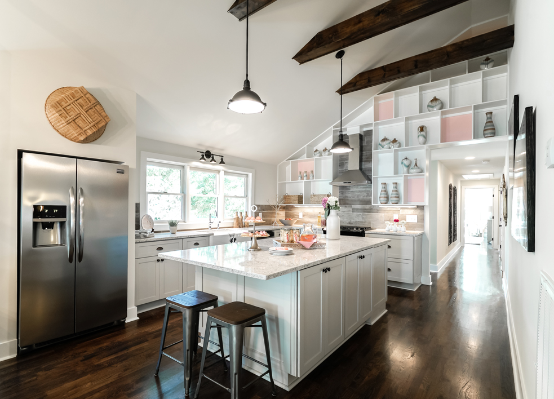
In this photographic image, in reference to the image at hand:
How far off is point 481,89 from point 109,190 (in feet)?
17.7

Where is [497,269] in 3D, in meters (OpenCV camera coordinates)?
(4.69, 1.48, 6.12)

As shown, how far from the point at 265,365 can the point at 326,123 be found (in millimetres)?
4859

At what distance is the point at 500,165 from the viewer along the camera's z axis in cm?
633

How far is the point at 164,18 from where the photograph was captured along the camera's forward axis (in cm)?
273

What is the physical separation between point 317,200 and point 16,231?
495cm

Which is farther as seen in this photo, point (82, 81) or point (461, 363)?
point (82, 81)

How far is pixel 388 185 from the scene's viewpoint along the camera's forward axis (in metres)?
5.42

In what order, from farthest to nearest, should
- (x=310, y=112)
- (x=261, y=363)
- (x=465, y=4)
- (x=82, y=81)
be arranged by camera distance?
(x=310, y=112), (x=465, y=4), (x=82, y=81), (x=261, y=363)

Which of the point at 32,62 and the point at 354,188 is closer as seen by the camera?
the point at 32,62

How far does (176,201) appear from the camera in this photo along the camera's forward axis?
482 centimetres

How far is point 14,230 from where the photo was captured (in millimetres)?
2551

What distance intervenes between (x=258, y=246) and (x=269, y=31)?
96.1 inches

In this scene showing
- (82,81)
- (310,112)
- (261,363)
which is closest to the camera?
(261,363)

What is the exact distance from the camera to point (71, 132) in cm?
279

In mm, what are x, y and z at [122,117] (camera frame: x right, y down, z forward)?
(-1746, -924, 3240)

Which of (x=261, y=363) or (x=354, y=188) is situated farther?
(x=354, y=188)

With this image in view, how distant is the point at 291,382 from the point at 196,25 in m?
3.34

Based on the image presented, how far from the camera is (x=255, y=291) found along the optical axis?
2293 mm

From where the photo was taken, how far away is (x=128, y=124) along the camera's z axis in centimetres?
330

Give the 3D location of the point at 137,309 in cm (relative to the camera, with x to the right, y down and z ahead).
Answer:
(-175, 139, 362)

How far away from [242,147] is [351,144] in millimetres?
2193

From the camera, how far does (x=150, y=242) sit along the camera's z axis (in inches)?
143
